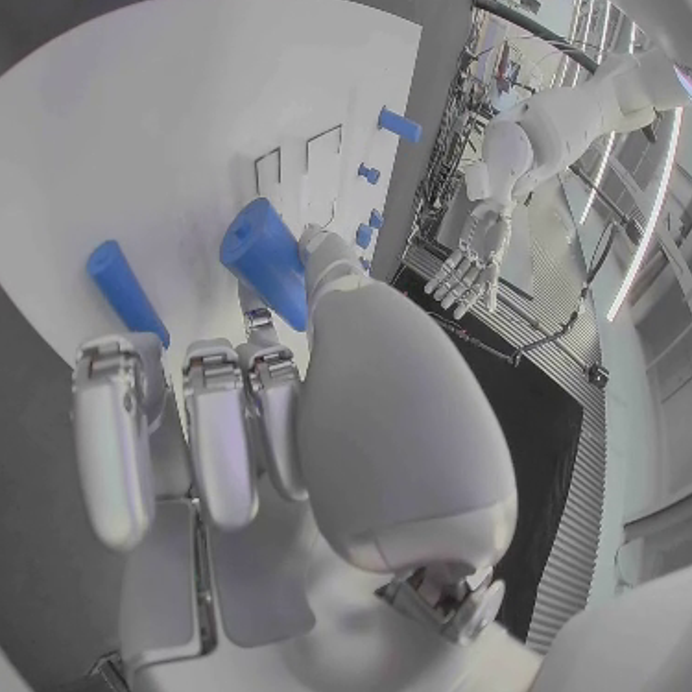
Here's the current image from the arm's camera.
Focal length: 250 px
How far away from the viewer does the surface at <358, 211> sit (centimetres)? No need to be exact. 28 centimetres
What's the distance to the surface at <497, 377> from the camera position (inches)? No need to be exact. 45 inches
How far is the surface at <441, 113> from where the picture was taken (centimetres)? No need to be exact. 50 centimetres
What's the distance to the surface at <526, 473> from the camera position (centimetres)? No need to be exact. 105 centimetres
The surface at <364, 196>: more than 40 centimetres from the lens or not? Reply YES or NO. NO
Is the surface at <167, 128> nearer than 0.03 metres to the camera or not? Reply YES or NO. NO
